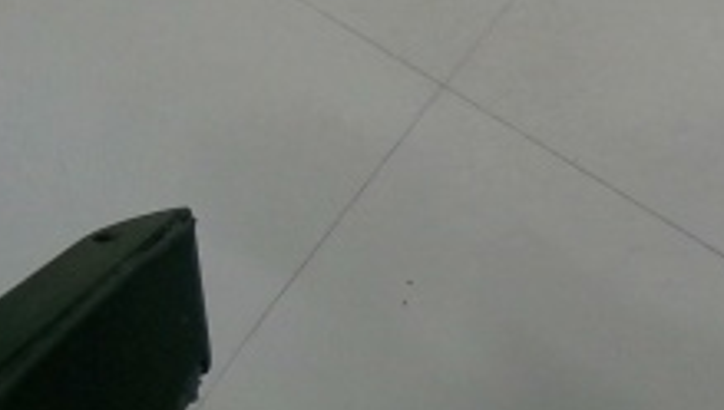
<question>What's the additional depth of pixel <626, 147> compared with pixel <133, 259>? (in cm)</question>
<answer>8.9 cm</answer>
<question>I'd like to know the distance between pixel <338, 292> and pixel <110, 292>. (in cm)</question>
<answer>9.8 cm</answer>
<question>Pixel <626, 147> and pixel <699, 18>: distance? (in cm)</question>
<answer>4.4 cm</answer>
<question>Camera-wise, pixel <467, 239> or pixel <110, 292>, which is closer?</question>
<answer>pixel <110, 292></answer>
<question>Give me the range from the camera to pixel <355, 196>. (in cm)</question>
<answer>17.8 cm</answer>
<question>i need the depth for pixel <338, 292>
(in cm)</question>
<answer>17.1 cm</answer>
